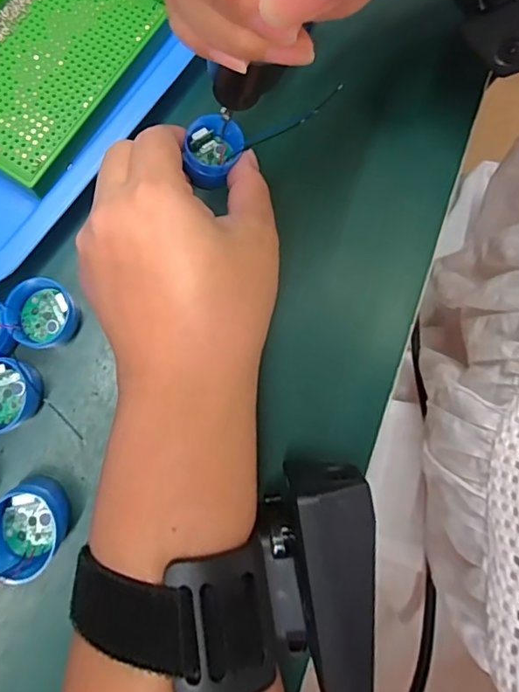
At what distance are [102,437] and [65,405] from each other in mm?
22

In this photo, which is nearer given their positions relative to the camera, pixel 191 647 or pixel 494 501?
pixel 191 647

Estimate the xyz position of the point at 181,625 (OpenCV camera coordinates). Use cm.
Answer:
(-2.8, 7.6, 18.6)

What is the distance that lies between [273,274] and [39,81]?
0.162m

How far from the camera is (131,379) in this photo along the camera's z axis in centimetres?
20.1

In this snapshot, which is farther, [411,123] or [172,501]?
[411,123]

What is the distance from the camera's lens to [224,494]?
0.651 ft

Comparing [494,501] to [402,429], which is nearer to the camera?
[494,501]

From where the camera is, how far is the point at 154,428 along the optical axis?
7.70 inches

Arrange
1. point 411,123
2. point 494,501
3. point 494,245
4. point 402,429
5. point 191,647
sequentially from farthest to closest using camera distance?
point 402,429, point 494,245, point 411,123, point 494,501, point 191,647

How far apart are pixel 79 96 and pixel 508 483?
0.244 m

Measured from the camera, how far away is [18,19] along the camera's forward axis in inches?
8.81

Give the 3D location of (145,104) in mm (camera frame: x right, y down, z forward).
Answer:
(-56, -120, 226)

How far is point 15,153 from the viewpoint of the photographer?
0.224 meters

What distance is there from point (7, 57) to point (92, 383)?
17.9 cm

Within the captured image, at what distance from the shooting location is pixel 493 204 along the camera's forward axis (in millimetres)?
363

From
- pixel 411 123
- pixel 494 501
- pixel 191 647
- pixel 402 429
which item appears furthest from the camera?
pixel 402 429

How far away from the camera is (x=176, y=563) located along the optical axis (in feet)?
0.618

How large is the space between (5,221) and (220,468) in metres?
0.155

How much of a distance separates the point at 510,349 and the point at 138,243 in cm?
16.4

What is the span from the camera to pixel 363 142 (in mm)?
266

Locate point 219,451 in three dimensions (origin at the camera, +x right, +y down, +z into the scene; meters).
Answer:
(-0.017, 0.031, 0.200)

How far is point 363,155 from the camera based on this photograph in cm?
26.9
